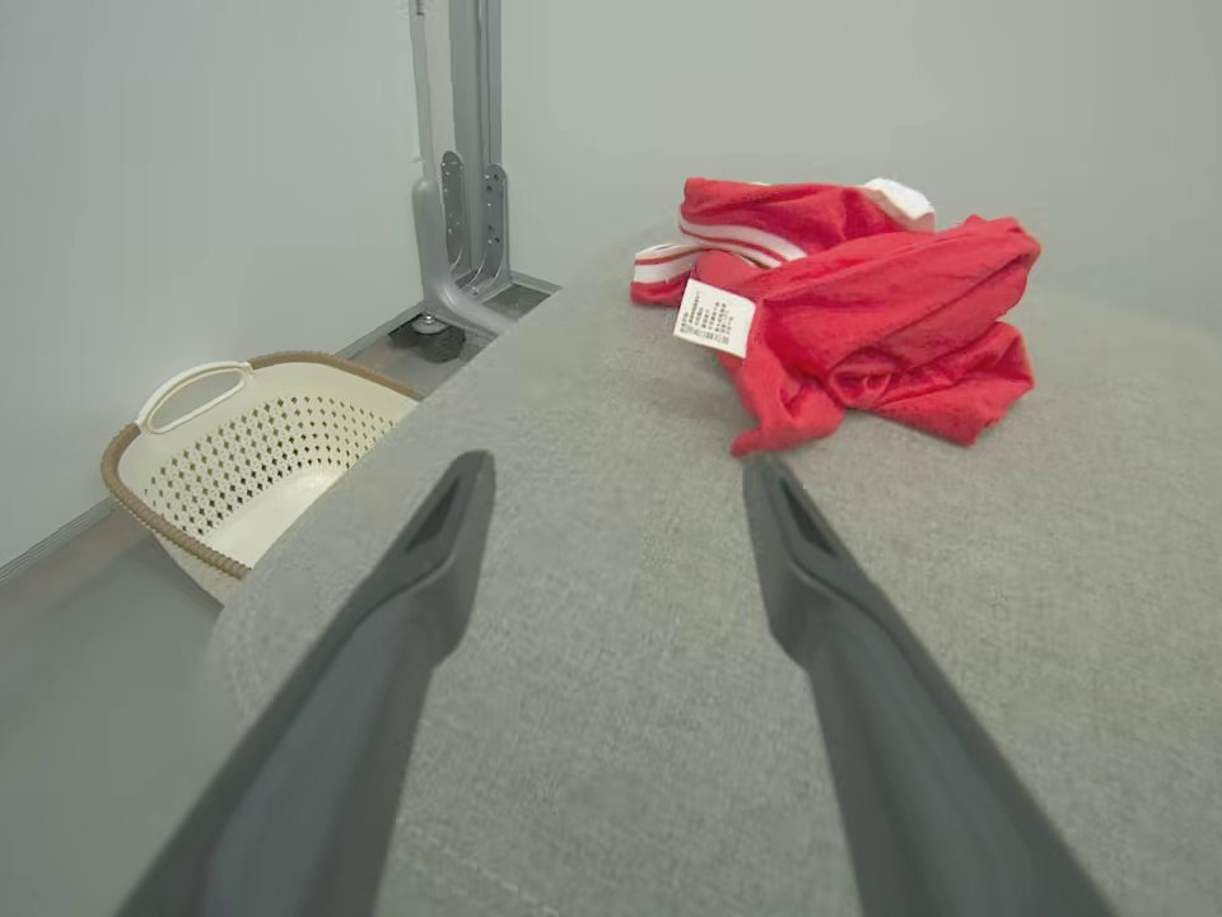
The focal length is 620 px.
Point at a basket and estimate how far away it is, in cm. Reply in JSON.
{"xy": [255, 446], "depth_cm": 66.4}
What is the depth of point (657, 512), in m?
0.242
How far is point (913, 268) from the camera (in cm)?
25.9
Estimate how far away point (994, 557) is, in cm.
22.8
